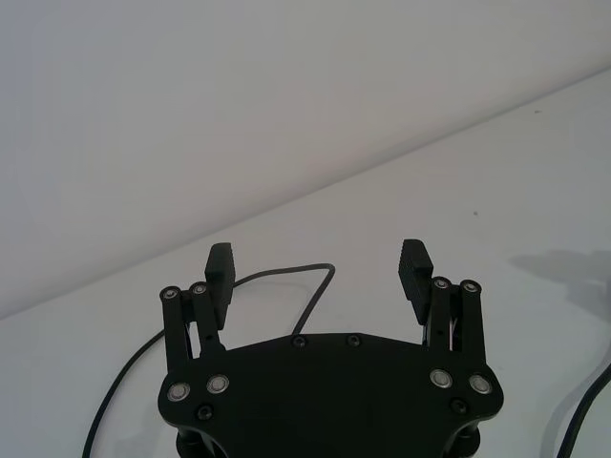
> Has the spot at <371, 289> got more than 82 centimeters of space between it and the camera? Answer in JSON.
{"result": false}
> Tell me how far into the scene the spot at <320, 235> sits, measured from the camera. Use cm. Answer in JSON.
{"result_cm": 52.5}
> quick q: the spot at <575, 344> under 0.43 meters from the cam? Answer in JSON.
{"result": true}
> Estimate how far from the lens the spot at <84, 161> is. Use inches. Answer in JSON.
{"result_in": 16.1}
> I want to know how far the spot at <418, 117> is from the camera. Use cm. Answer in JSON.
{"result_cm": 61.4}
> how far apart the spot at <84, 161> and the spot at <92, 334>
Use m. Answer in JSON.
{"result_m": 0.205}
